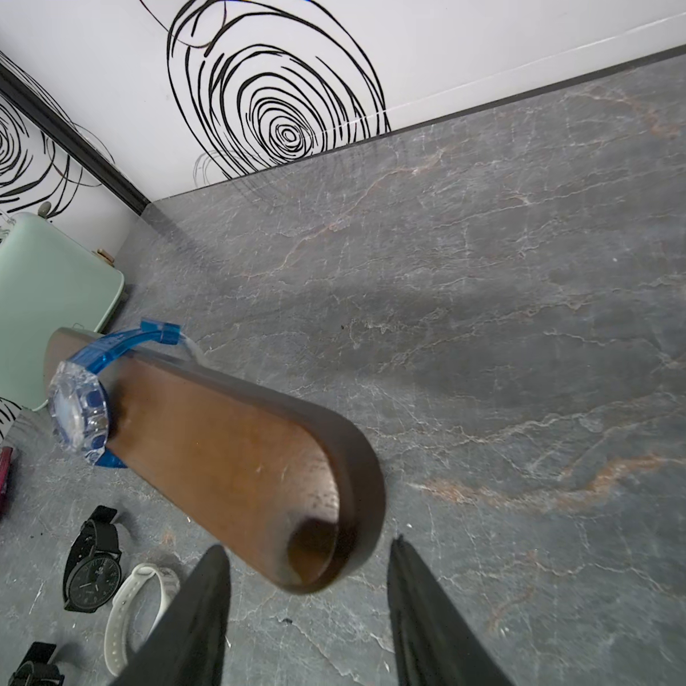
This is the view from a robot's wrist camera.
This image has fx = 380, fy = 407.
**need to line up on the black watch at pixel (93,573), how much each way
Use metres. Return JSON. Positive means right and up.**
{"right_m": -0.183, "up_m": -0.218}

